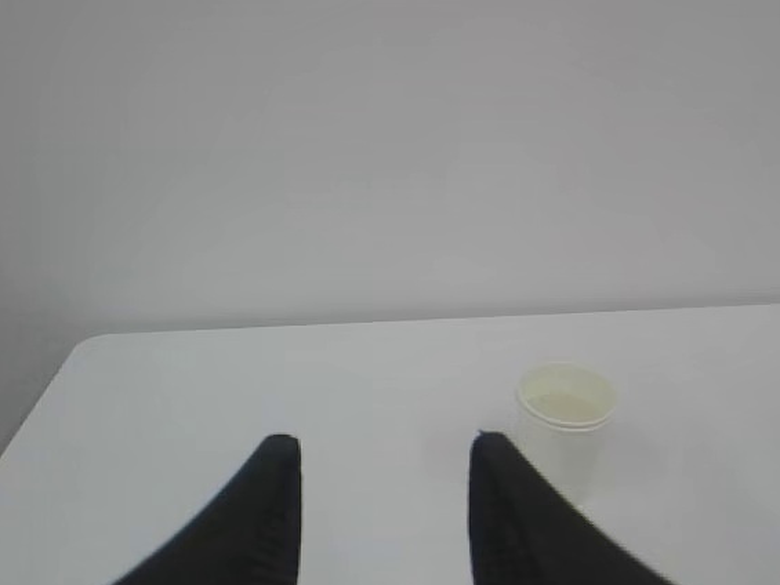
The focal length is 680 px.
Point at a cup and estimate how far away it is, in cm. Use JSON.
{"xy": [568, 400], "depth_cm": 51.7}
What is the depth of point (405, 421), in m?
0.586
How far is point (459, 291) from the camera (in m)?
0.738
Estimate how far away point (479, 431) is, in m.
0.570
